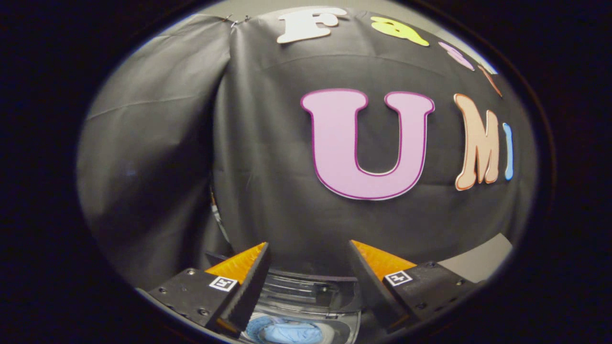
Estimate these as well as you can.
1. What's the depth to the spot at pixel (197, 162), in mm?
364mm
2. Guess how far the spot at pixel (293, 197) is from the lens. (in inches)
13.9in
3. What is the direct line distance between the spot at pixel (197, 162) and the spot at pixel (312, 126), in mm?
339mm
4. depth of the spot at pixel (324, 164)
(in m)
0.318m
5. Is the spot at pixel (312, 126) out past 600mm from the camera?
no
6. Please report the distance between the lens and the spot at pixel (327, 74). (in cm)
27.2cm
